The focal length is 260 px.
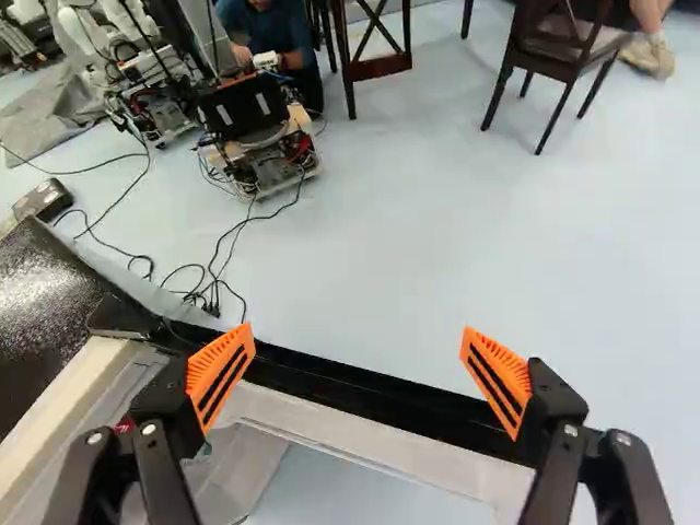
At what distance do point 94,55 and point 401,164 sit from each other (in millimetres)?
1970

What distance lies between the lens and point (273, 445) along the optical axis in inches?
33.62

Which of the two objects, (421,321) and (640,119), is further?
(640,119)

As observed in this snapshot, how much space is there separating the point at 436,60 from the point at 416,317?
80.62 inches

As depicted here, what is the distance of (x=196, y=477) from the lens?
689mm

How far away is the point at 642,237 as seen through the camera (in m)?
1.068

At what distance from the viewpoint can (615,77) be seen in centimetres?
157.4

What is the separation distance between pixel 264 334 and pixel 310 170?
0.908 metres

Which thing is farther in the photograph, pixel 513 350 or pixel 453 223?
pixel 453 223

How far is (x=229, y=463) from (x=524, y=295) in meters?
1.190

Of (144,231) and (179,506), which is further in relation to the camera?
(144,231)

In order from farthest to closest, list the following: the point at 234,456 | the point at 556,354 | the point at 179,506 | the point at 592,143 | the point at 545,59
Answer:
the point at 592,143 → the point at 545,59 → the point at 556,354 → the point at 234,456 → the point at 179,506

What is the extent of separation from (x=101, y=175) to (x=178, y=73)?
3.158 ft

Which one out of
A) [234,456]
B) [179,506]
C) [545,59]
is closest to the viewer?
[179,506]

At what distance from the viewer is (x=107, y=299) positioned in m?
0.308

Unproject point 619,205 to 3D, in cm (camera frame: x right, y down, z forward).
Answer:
(118.5, -31.1, 115.7)

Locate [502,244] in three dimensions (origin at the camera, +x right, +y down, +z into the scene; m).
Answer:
(0.639, -0.130, 1.159)

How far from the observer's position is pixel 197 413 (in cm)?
11.6

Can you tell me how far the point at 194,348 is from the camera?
27.3 cm

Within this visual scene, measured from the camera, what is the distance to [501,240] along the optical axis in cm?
117.0

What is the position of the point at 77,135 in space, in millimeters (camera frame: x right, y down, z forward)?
(-2487, -1222, 2210)

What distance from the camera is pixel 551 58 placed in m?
1.080

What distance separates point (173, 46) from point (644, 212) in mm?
2703
